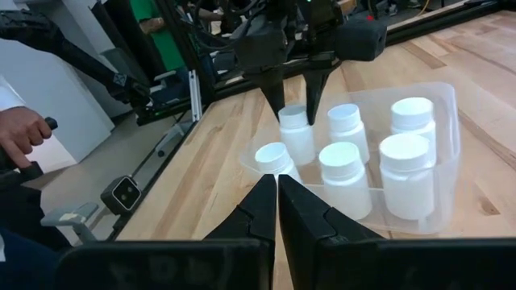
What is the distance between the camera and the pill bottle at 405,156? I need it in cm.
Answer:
20.9 cm
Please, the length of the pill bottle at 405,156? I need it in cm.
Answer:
7.3 cm
